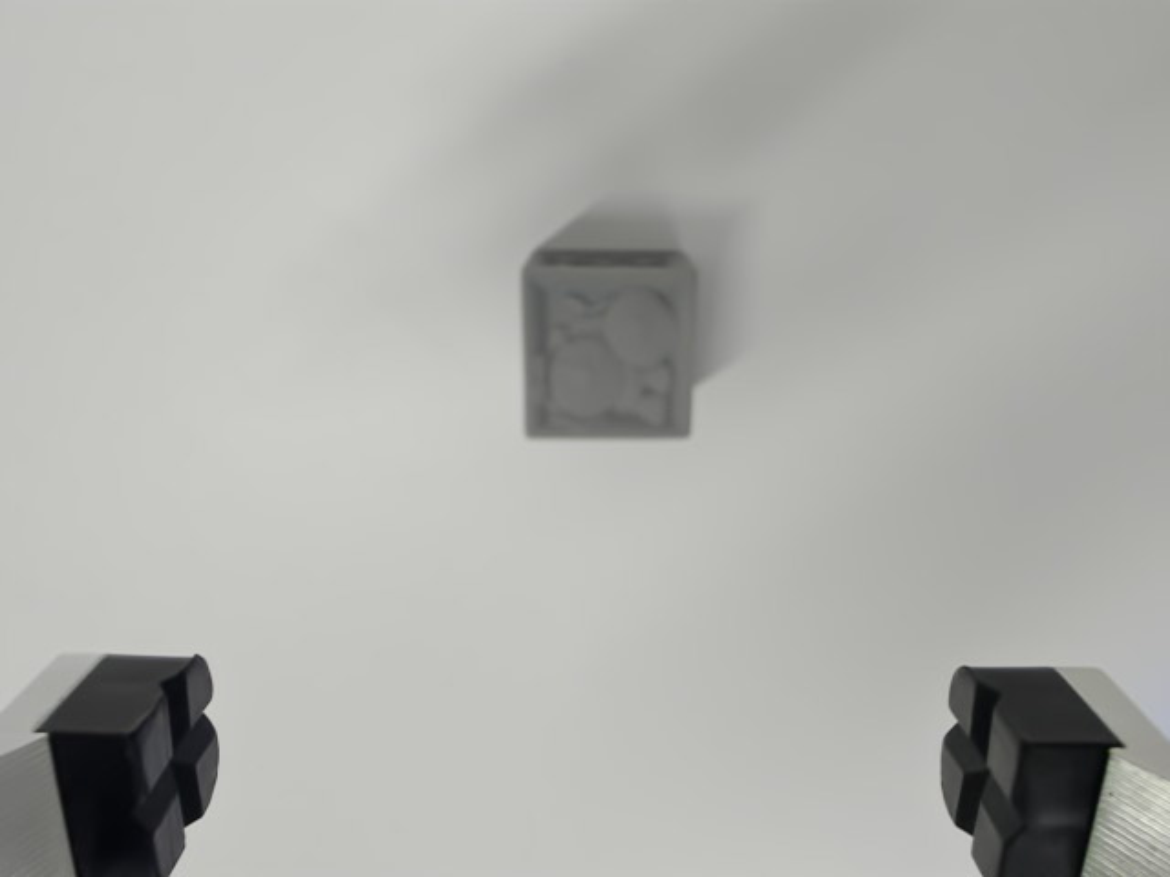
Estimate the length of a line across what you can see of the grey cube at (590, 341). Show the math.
Physical span ≈ 5.2 cm
Edge pixels: (525, 341), (693, 341)
Span in pixels = 693 − 525 = 168 px
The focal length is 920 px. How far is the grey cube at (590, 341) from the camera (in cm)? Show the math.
Distance = focal length × physical span / span in pixels = 920 × 5.2 / 168 = 28.5 cm
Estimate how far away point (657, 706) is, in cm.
38.7
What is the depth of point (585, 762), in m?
0.40
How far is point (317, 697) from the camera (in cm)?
38.6
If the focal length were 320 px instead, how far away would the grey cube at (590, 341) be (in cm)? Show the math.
Distance = focal length × physical span / span in pixels = 320 × 5.2 / 168 = 9.9 cm
